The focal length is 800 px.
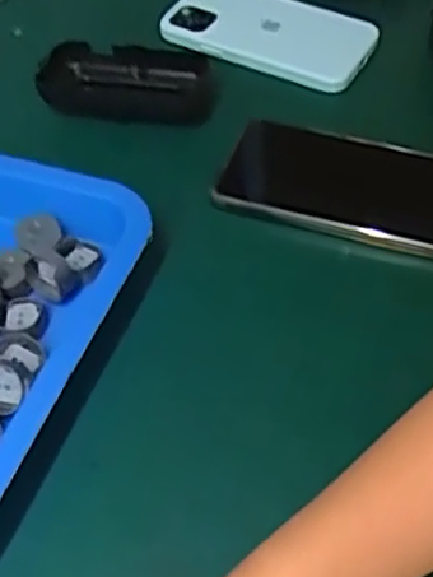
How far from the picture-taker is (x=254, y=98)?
56.2 centimetres

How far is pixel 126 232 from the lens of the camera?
1.523ft

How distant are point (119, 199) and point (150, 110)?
116mm

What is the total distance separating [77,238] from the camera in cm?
48.0

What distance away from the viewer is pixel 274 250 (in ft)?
1.60

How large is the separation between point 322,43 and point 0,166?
0.785 ft

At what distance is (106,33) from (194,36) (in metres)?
0.16

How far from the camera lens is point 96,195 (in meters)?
0.47

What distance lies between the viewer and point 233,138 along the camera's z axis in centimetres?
54.7

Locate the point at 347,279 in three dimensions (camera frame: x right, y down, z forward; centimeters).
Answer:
(7.6, -0.5, 46.5)

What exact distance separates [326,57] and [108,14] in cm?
24.2

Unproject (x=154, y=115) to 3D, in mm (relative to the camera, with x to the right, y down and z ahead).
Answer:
(-40, -113, 561)

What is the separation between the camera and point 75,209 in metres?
0.48

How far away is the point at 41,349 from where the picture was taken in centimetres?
43.1

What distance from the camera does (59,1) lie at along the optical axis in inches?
28.32

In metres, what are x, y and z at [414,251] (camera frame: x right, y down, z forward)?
(0.116, -0.021, 0.465)
